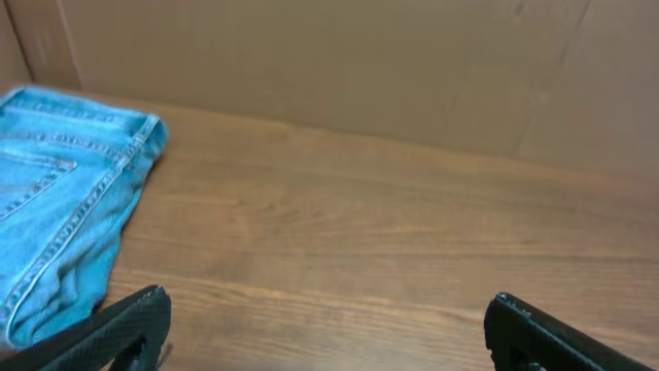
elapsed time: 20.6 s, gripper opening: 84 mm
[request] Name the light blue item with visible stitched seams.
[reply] a piece of denim clothing
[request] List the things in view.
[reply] A folded denim garment, a wood-grain surface, a plain brown wall or panel behind it, and two black gripper fingers.
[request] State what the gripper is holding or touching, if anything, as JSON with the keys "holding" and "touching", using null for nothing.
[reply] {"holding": null, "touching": null}
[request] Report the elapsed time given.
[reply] 20.6 s
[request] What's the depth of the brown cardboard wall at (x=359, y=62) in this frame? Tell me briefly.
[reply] It's roughly 55.4 centimeters from the lens.
